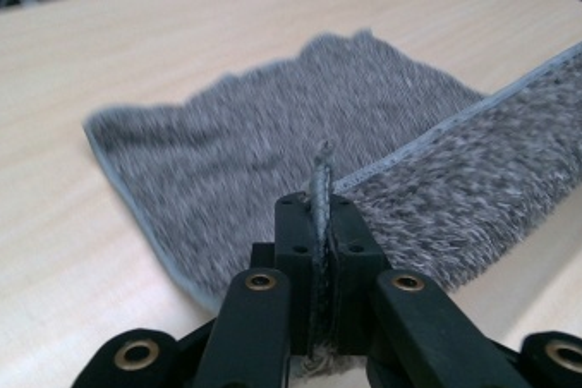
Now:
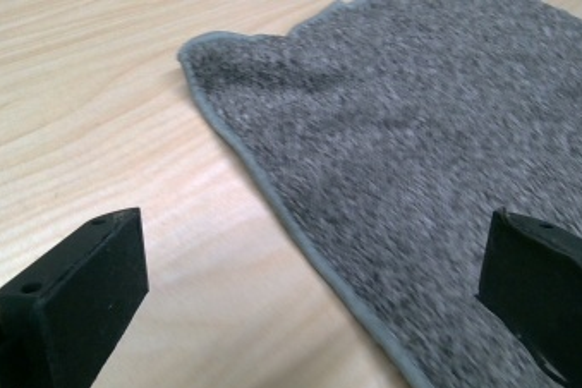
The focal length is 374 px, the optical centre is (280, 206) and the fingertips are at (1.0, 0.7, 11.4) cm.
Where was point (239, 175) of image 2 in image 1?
[127, 220]
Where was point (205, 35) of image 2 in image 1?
[104, 108]
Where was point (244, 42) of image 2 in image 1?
[140, 111]
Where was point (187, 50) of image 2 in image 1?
[89, 122]
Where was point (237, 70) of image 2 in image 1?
[133, 134]
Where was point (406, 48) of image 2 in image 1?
[282, 106]
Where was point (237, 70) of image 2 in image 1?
[133, 134]
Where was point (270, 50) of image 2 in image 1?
[161, 116]
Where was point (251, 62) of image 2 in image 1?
[144, 127]
